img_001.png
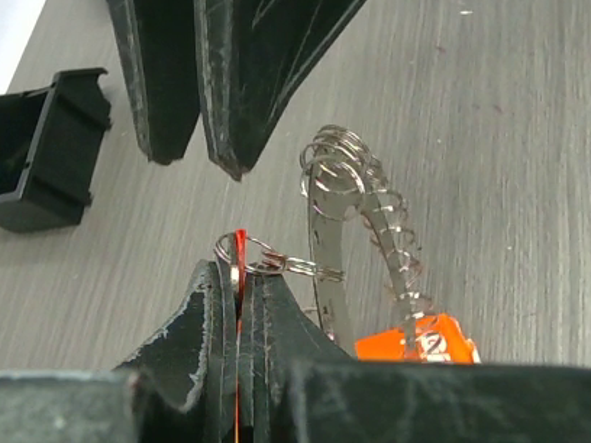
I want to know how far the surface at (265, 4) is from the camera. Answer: approximately 14.4 cm
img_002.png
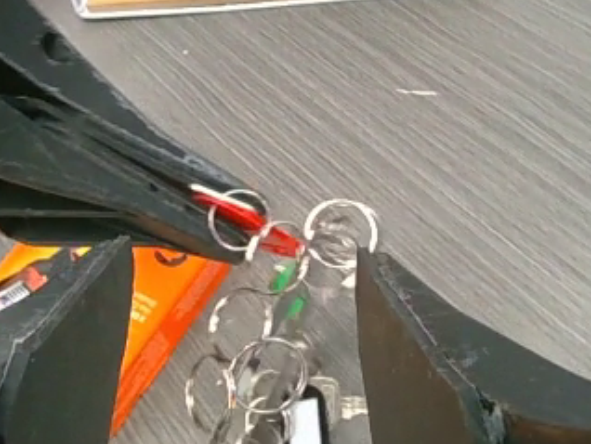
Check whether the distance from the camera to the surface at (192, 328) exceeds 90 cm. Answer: nope
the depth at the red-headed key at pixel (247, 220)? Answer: approximately 21.1 cm
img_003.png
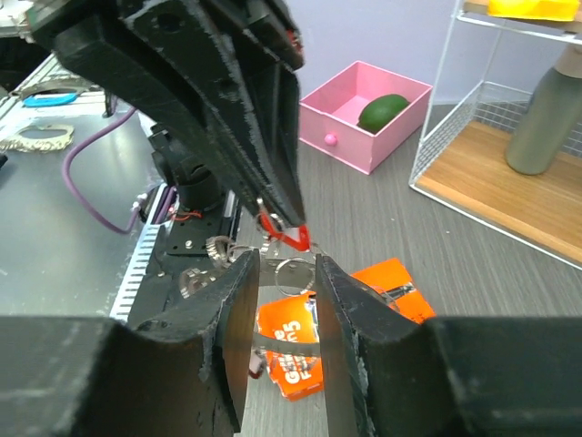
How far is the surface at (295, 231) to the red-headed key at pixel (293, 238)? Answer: approximately 0.9 cm
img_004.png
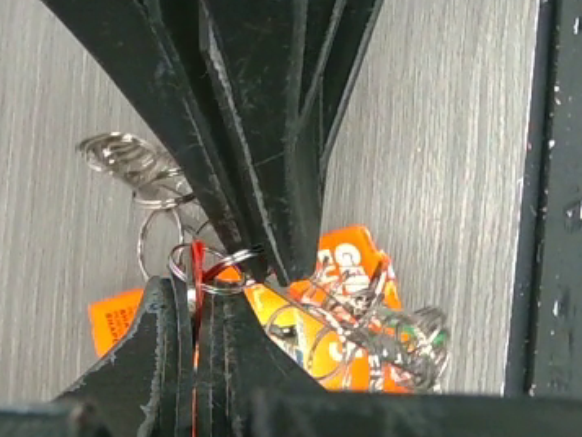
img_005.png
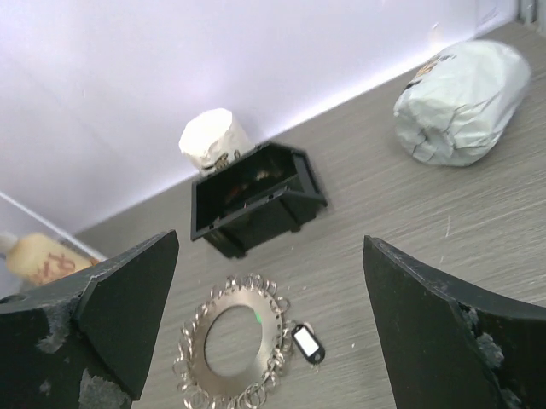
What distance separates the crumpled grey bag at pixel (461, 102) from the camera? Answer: approximately 33.9 cm
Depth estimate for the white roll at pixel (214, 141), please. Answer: approximately 51.4 cm
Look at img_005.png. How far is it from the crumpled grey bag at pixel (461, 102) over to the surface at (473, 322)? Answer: approximately 33.6 cm
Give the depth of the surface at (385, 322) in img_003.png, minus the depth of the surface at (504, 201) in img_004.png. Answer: -29.9 cm
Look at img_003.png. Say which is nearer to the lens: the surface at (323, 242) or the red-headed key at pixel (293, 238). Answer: the red-headed key at pixel (293, 238)
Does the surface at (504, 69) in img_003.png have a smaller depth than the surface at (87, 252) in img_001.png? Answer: nope
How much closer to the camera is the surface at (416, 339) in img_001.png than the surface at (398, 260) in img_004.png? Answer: 5.5 cm
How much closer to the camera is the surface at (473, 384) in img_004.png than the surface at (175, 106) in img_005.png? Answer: 23.0 cm
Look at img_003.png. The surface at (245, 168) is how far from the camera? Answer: approximately 16.0 cm
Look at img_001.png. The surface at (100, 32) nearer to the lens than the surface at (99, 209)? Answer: nope
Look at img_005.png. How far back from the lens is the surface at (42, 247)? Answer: approximately 55.4 cm
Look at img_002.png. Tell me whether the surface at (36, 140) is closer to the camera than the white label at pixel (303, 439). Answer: yep
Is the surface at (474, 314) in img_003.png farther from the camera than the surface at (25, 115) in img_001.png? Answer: nope
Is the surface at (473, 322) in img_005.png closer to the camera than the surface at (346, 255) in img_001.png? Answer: yep
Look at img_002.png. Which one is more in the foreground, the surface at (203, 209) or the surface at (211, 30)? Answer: the surface at (203, 209)
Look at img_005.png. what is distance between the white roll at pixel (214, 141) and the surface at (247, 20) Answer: approximately 19.4 cm
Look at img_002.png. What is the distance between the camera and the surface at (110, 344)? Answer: approximately 12.9 cm
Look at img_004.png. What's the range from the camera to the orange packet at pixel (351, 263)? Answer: approximately 36.3 cm
